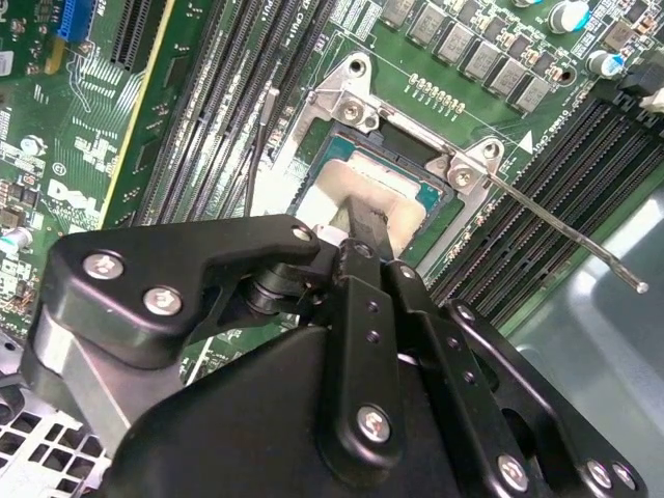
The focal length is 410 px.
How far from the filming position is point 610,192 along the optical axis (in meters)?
0.154

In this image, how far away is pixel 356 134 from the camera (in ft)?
0.479

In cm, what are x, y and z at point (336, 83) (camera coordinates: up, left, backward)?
(5.5, -0.2, -13.9)

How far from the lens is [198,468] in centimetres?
5.3

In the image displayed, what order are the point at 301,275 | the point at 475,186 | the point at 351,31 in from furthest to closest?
the point at 475,186 → the point at 351,31 → the point at 301,275

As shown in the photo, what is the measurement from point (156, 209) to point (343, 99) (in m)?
0.085

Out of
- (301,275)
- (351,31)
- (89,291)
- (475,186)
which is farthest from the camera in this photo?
(475,186)

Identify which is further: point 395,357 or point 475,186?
point 475,186

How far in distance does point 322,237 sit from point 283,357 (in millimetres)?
63

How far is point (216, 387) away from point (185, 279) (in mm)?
22

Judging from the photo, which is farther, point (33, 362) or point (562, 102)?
point (562, 102)

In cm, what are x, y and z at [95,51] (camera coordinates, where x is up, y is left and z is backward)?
(6.6, 8.0, -13.9)

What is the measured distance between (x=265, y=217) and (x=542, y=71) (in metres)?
0.104

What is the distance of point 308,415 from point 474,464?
0.029m

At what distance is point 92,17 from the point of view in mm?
134

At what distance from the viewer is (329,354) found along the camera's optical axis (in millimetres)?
81

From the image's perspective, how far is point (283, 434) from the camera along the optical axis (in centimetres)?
6.3

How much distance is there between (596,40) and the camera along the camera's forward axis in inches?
5.16

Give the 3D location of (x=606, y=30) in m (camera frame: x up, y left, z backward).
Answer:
(0.069, -0.088, -0.130)

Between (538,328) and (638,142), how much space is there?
0.082 m

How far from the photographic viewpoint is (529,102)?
0.134m

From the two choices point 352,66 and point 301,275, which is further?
point 352,66

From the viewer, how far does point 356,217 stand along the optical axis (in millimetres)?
144
